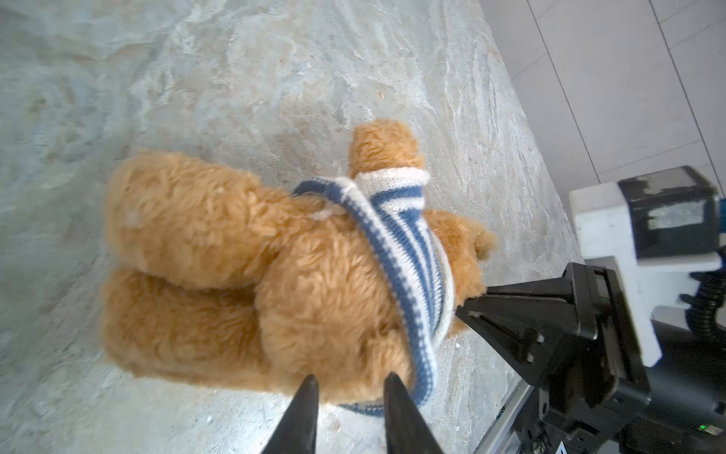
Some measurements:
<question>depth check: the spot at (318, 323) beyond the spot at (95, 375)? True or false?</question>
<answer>False.</answer>
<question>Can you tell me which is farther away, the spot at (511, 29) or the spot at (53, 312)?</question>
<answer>That would be the spot at (511, 29).</answer>
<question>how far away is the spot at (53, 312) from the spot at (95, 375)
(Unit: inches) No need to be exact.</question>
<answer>Just about 2 in.</answer>
